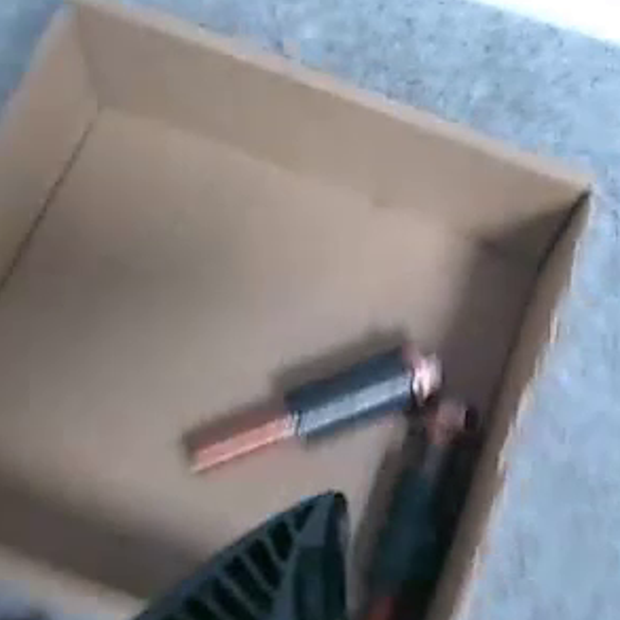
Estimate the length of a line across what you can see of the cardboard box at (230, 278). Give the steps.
Physical size ≈ 14.4 cm
Opposite edges: (102, 611), (310, 72)
Size in pixels = sqrt((310 - 102)^2 + (611 - 72)^2) = 578 px
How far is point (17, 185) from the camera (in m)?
0.266
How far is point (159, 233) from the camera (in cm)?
29.0
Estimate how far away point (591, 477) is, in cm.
28.5
